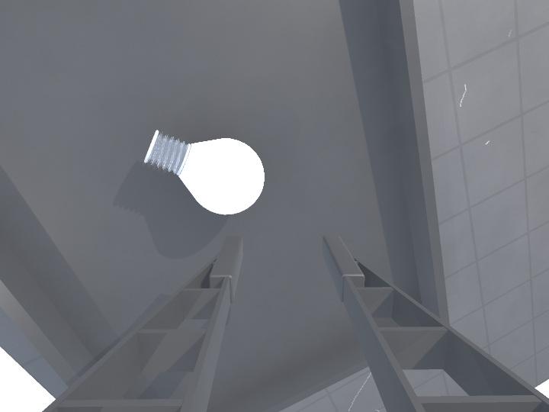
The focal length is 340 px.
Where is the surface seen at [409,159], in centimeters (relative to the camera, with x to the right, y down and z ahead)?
(8.4, -2.9, 21.1)

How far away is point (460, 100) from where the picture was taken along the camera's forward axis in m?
0.223

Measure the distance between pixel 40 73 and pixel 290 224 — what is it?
0.151 m

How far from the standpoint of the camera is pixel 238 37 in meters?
0.171

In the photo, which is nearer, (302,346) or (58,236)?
(58,236)

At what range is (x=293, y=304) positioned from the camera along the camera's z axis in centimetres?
23.8

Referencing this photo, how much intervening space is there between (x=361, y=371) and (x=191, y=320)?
159 mm

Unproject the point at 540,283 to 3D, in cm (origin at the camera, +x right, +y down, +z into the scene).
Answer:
(24.6, 7.2, 31.3)

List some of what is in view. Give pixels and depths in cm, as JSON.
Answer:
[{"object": "tray", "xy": [146, 228], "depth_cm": 19.2}, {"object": "bulb", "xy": [213, 171], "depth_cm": 15.5}]

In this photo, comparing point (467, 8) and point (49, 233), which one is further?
point (467, 8)

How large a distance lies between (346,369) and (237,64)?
0.711ft

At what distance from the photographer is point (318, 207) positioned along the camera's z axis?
21.8 centimetres

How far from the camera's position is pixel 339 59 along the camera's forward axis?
0.189 metres

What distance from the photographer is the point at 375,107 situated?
205 millimetres

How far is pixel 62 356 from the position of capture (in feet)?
0.596

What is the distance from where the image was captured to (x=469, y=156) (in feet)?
0.791

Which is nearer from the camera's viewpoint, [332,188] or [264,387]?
[332,188]

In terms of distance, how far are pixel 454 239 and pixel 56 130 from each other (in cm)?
27.2
